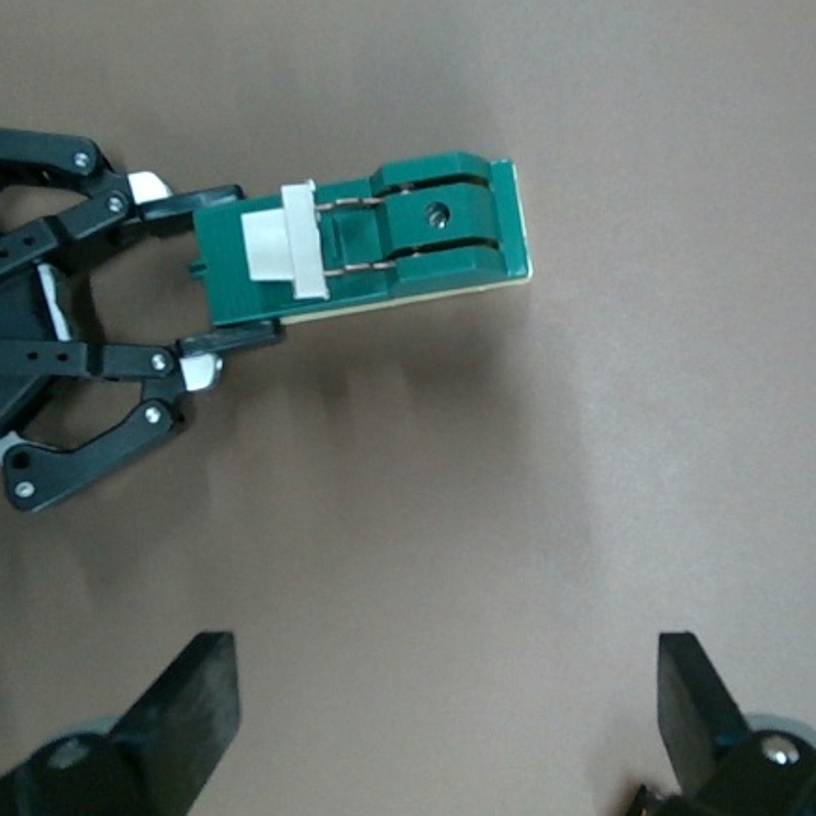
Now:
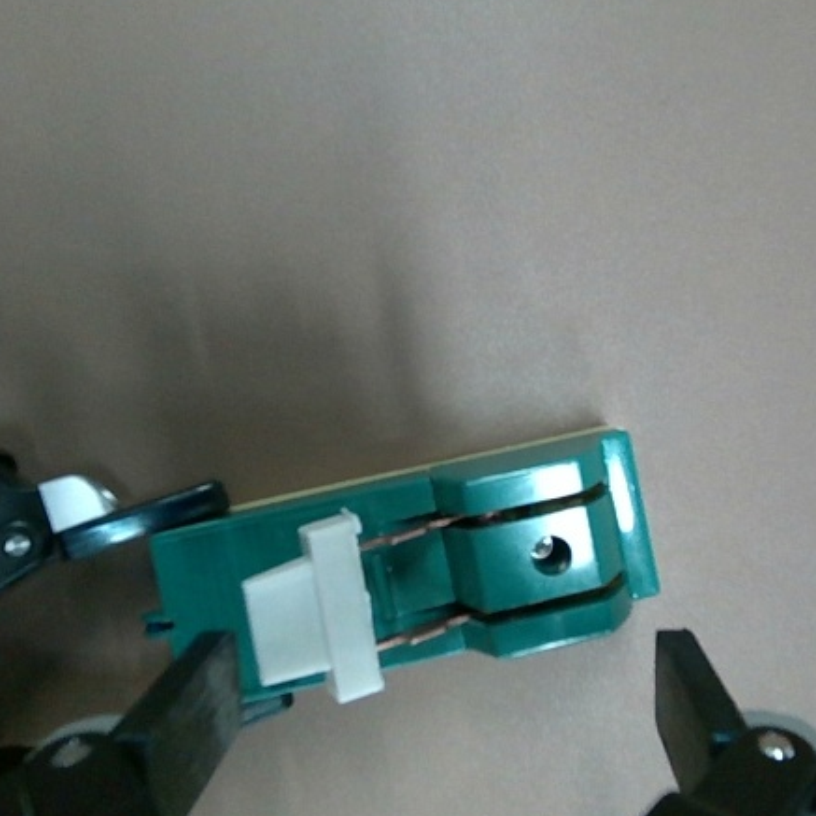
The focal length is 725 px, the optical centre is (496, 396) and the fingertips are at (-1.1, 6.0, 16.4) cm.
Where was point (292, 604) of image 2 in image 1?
[271, 232]
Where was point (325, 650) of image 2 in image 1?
[290, 265]
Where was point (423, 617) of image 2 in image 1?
[359, 263]
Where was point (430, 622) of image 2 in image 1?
[364, 268]
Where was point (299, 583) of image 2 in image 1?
[276, 219]
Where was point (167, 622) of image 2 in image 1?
[201, 264]
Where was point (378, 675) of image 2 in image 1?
[324, 286]
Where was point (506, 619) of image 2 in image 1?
[405, 255]
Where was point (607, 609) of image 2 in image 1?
[475, 255]
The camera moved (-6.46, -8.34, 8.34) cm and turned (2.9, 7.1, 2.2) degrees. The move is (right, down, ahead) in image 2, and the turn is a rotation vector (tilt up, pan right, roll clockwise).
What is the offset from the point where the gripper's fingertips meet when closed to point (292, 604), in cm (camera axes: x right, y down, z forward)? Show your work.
Same point in image 1: (271, 232)
Lens distortion: small
Without the rotation = (271, 232) rotated by (-2.9, -7.1, -2.2) degrees = (165, 274)
Shift in y = 274 - 604 = -330 px
Pixels from centre = 274 - 396 = -122 px
Depth = (focal length × move down - pixels from centre × move ahead) / shift = (725 × (-8.34) - (-122) × 8.34) / (-330) = (-6046.5 - (-1017.48)) / (-330) = -5029.02 / (-330) = 15.2 cm
Right of the camera = (x - centre x) × depth / focal length = (292 - 496) × 15.2 / 725 = -4.3 cm
Down from the camera = (y - centre y) × depth / focal length = (604 - 396) × 15.2 / 725 = 4.4 cm
From the fingertips = (right, down, depth) - fingertips = (-4.3, 4.4, 15.2) - (-1.1, 6.0, 16.4) = (-3.2, -1.6, -1.2) cm
Between the fingers? maybe
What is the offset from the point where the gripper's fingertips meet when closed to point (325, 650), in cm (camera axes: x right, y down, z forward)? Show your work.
Same point in image 1: (290, 265)
Lens distortion: small
Without the rotation = (290, 265) rotated by (-2.9, -7.1, -2.2) degrees = (186, 308)
Shift in y = 308 - 650 = -342 px
Pixels from centre = 308 - 396 = -88 px
Depth = (focal length × move down - pixels from centre × move ahead) / shift = (725 × (-8.34) - (-88) × 8.34) / (-342) = (-6046.5 - (-733.92)) / (-342) = -5312.58 / (-342) = 15.5 cm
Right of the camera = (x - centre x) × depth / focal length = (325 - 496) × 15.5 / 725 = -3.7 cm
Down from the camera = (y - centre y) × depth / focal length = (650 - 396) × 15.5 / 725 = 5.4 cm
From the fingertips = (right, down, depth) - fingertips = (-3.7, 5.4, 15.5) - (-1.1, 6.0, 16.4) = (-2.6, -0.6, -0.9) cm
Between the fingers? maybe
